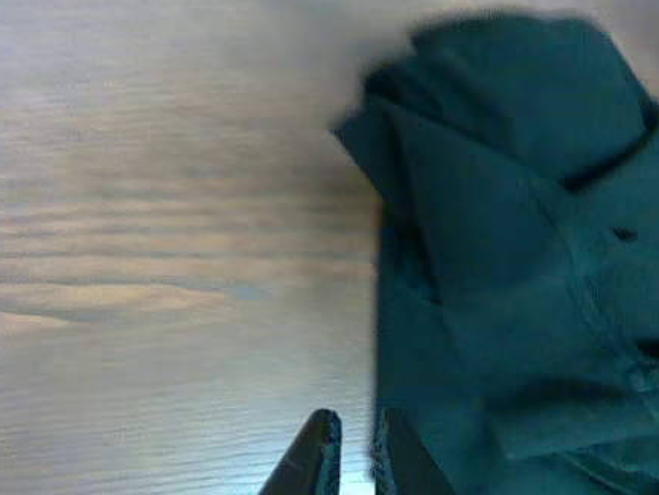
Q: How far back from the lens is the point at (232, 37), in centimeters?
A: Roughly 30.4 centimeters from the viewpoint.
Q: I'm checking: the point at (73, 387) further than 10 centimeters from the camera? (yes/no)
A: yes
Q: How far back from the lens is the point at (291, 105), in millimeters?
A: I'd say 293 millimeters.
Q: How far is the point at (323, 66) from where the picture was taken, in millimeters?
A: The point at (323, 66) sits about 298 millimeters away.
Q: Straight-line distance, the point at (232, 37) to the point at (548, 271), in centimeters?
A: The distance is about 22.9 centimeters.
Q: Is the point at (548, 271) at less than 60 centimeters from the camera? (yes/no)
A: yes
